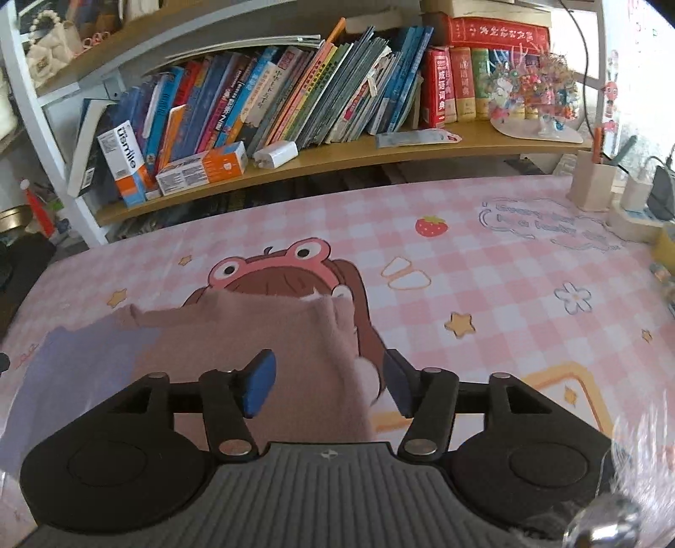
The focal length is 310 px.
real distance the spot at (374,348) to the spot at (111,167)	49.0 centimeters
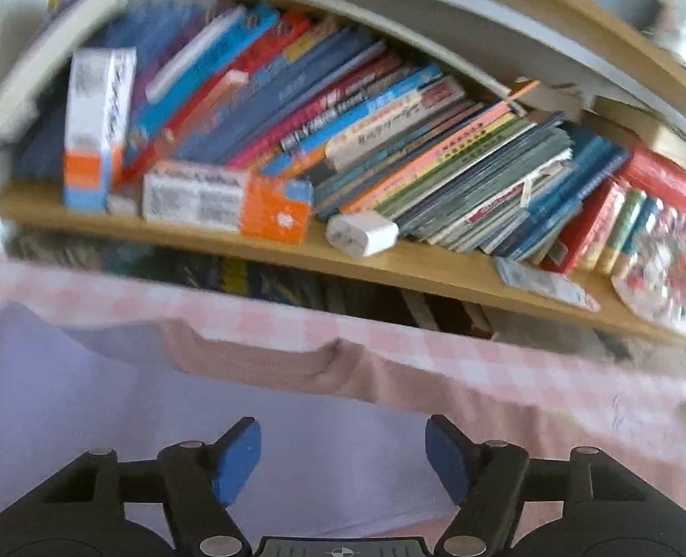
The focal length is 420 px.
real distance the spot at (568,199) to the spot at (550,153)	5.9 centimeters
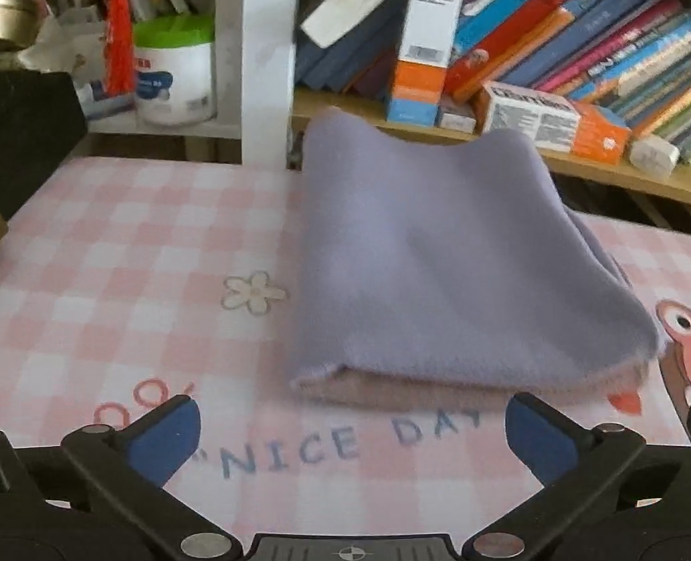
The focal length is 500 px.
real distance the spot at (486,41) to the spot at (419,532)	40.5 centimeters
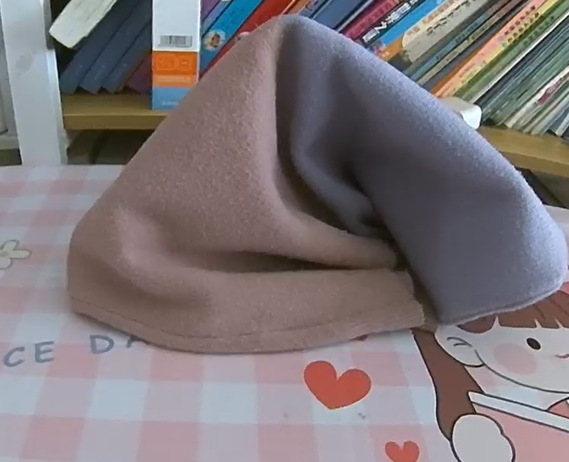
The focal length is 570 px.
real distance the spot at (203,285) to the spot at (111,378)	6.4 centimeters
